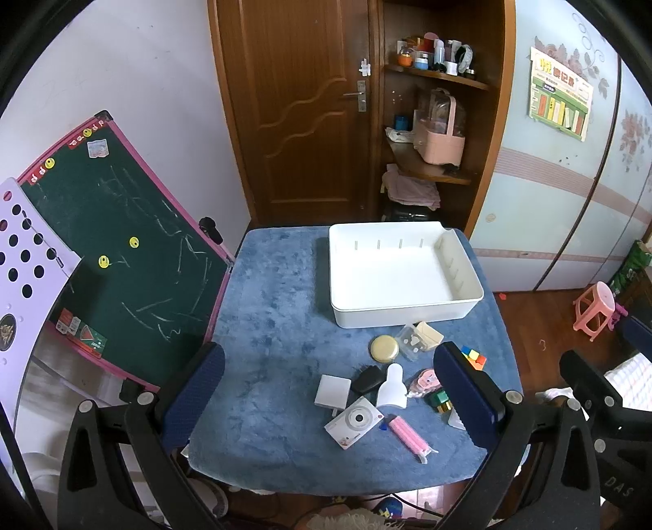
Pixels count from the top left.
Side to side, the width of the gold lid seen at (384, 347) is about 5.7 centimetres.
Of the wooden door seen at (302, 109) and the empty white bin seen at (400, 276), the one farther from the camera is the wooden door.
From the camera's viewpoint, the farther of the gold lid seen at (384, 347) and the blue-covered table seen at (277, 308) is the blue-covered table.
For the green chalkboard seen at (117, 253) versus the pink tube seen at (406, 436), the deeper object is the green chalkboard.
